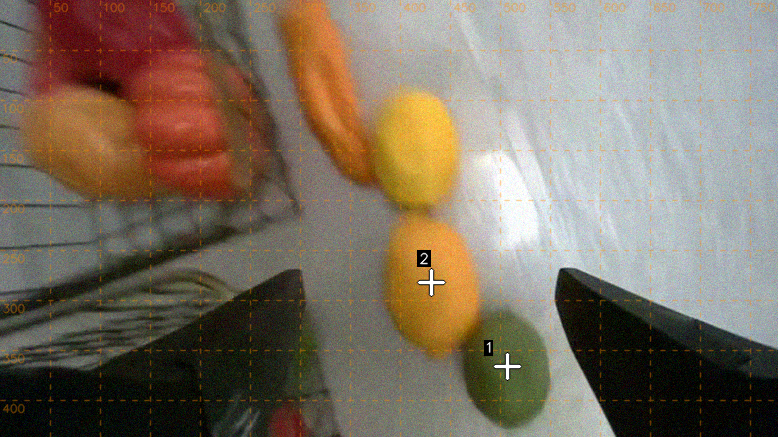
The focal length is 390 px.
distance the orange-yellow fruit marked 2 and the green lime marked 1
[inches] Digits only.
2.4

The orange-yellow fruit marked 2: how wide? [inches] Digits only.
2.1

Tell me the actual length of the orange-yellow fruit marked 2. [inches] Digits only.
2.9

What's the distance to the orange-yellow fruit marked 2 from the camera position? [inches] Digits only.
8.1

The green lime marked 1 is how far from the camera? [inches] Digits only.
8.2

